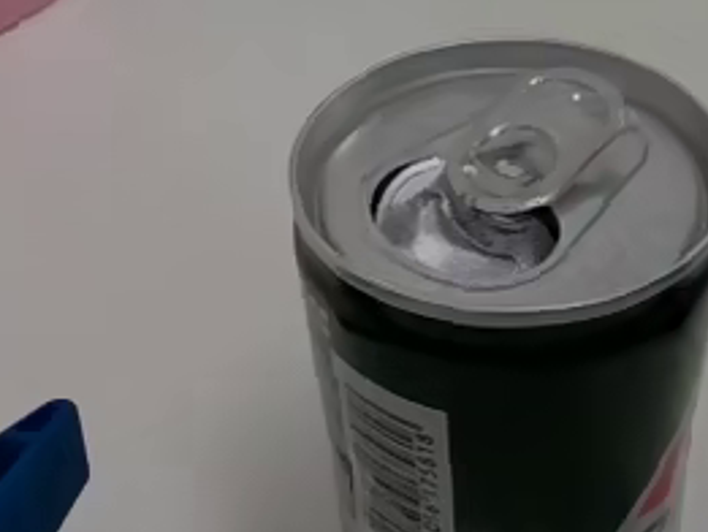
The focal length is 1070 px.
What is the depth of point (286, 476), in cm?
21.1
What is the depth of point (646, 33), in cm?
34.5
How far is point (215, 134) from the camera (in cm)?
30.6
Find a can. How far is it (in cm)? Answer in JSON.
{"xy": [511, 308], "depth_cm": 11.0}
